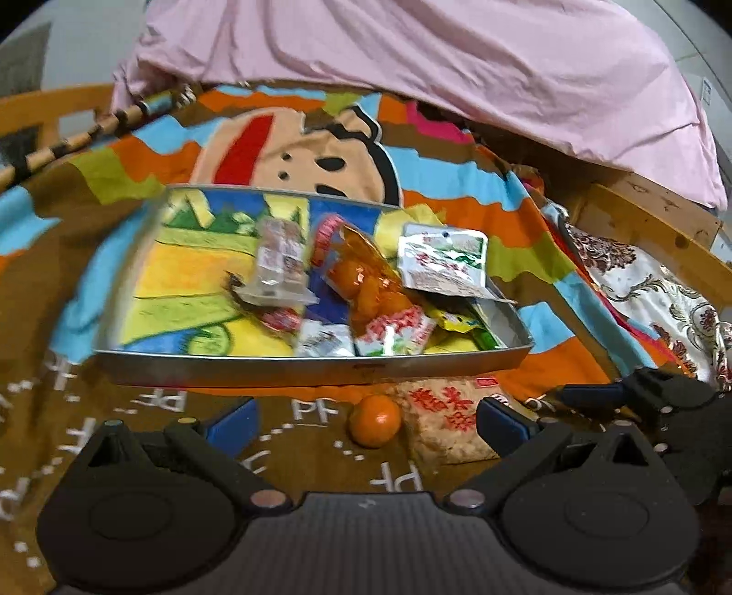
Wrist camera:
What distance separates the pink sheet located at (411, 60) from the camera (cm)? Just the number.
54.3
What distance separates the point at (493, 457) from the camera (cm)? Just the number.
20.4
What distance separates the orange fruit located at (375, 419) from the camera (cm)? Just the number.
20.0
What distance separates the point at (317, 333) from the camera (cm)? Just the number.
25.9
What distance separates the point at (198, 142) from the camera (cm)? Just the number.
39.5
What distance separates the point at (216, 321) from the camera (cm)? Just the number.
24.8
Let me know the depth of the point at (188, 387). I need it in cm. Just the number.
19.6
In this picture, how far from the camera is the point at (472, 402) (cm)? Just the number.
23.0
